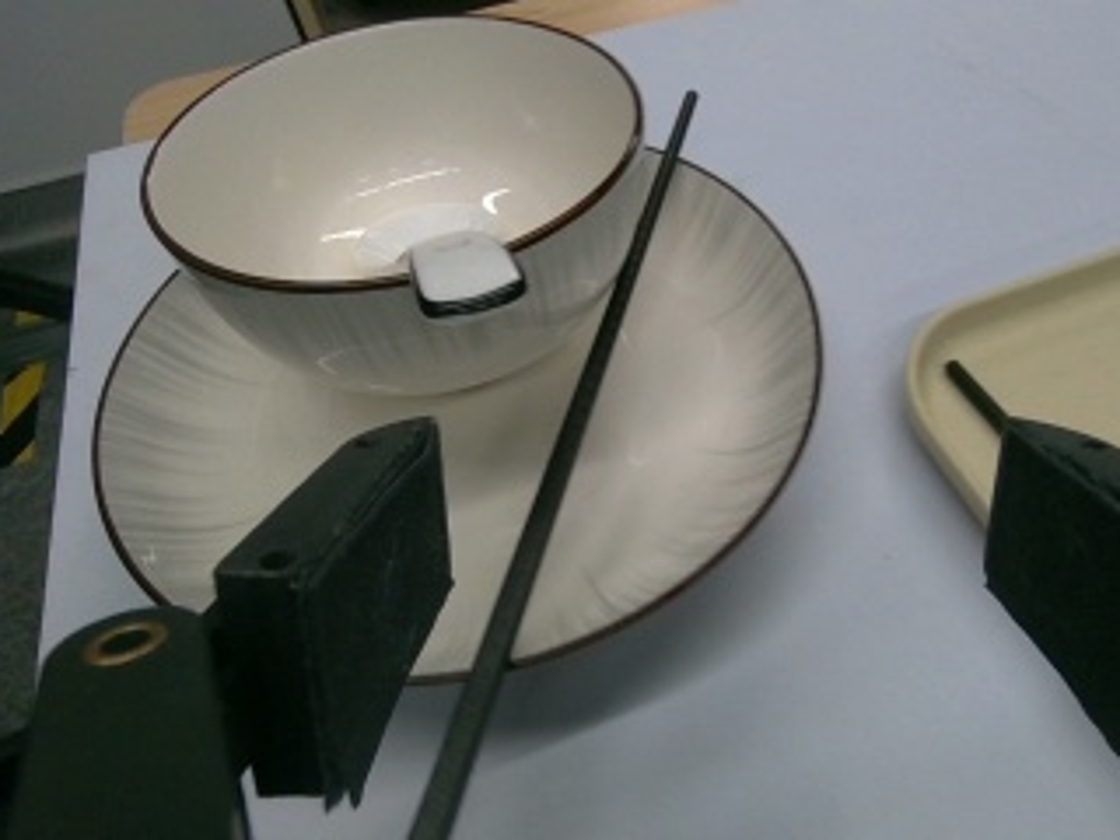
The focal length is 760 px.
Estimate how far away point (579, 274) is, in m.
0.17
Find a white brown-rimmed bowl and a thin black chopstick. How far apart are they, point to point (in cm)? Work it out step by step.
White brown-rimmed bowl: pixel (407, 131), depth ≈ 21.9 cm
Thin black chopstick: pixel (460, 761), depth ≈ 13.1 cm
Offset across the image ≈ 14.7 cm
Depth offset = 21.9 − 13.1 = 8.8 cm
Straight-line distance = √(offset across the image² + depth offset²) = √(14.7² + 8.8²) = 17.1 cm
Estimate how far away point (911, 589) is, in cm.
18.2
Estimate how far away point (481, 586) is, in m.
0.18
